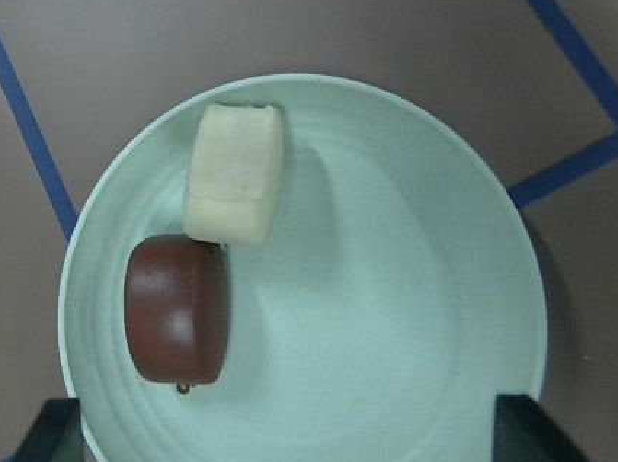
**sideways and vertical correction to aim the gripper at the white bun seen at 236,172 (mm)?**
10 mm to the left, then 46 mm up

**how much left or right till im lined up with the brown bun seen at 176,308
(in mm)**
34 mm to the left

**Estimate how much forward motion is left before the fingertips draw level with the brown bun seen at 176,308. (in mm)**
around 106 mm

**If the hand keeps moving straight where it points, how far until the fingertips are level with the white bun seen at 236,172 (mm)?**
around 111 mm

